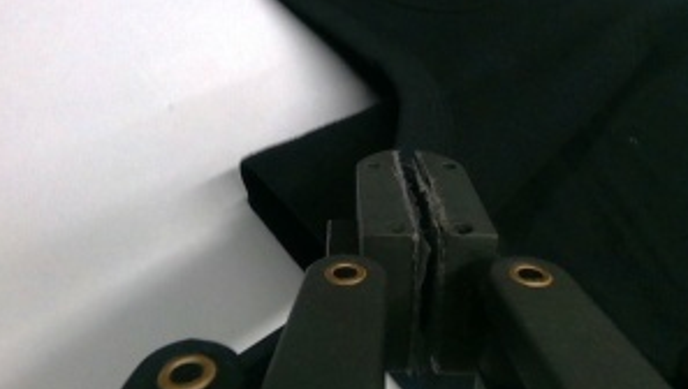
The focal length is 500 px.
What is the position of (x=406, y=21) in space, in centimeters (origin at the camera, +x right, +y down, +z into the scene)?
(3.2, -8.8, 24.9)

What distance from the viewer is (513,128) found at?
0.22m

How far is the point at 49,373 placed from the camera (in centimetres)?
13.8

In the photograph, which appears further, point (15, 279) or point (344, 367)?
point (15, 279)

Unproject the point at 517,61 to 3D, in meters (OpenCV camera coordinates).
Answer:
(0.088, -0.067, 0.247)

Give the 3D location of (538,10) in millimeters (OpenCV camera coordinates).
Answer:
(112, -106, 277)

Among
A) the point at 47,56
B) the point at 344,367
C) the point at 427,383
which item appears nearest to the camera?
the point at 344,367

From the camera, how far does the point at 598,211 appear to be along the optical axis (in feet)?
0.72

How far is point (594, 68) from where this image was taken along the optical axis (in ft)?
0.86

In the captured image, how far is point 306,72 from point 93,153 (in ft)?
0.30

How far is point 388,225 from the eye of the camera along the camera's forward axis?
0.08m

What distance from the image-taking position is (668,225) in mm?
229

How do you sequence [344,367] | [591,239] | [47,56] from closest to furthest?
[344,367] → [47,56] → [591,239]

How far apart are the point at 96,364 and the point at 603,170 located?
8.72 inches

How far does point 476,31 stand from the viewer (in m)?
0.26

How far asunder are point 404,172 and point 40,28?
0.17 meters

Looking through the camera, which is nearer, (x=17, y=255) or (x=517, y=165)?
(x=17, y=255)

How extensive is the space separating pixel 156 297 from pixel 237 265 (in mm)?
26

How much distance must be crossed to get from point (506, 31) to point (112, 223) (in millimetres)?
211

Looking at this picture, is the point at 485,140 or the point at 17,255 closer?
the point at 17,255

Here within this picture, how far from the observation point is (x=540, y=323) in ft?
0.20

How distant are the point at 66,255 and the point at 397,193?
113 mm

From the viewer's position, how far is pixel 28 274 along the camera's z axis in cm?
14.9
